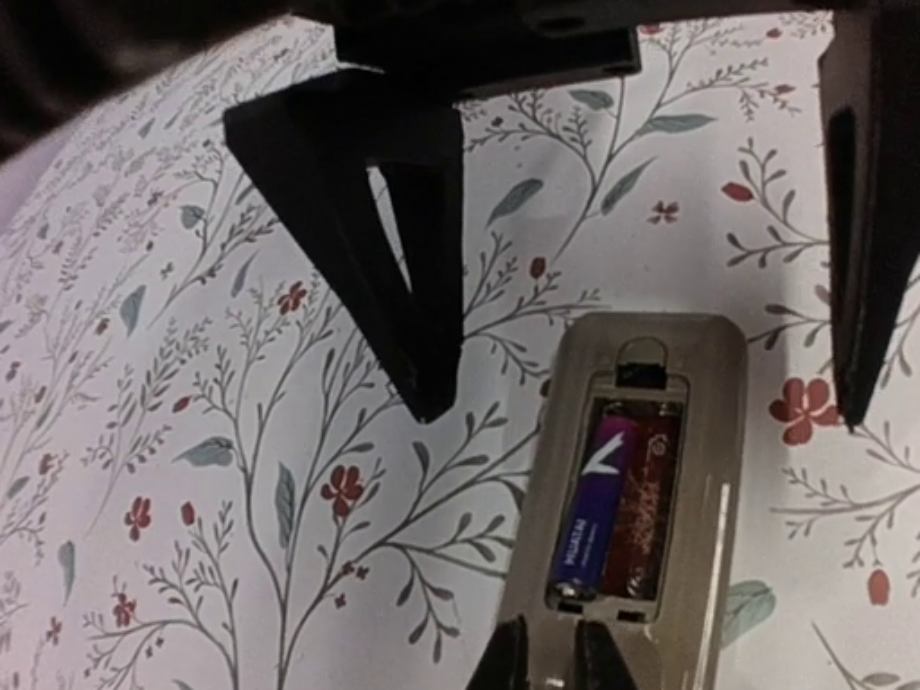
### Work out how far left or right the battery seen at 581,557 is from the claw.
0.2 inches right

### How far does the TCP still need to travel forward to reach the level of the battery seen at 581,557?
roughly 1.0 inches

